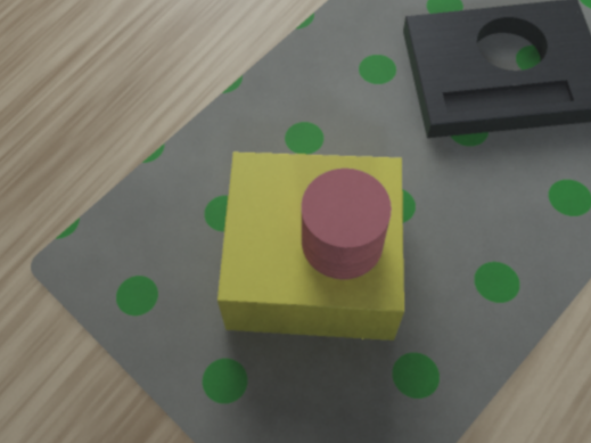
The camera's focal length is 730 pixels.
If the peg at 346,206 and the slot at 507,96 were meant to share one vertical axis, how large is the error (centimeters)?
12.6
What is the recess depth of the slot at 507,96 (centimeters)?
0.3
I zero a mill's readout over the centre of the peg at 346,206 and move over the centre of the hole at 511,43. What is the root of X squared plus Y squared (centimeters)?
15.7
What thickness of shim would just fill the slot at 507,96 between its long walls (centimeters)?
1.3
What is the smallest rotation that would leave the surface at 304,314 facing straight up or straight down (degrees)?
90
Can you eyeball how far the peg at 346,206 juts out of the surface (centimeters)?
3.2
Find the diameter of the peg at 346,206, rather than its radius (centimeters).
3.5
